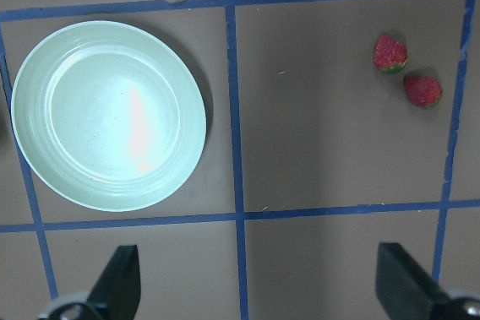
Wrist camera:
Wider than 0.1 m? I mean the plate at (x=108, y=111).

yes

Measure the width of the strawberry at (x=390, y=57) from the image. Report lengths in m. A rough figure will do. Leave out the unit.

0.03

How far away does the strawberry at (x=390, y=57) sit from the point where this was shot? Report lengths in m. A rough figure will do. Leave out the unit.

0.38

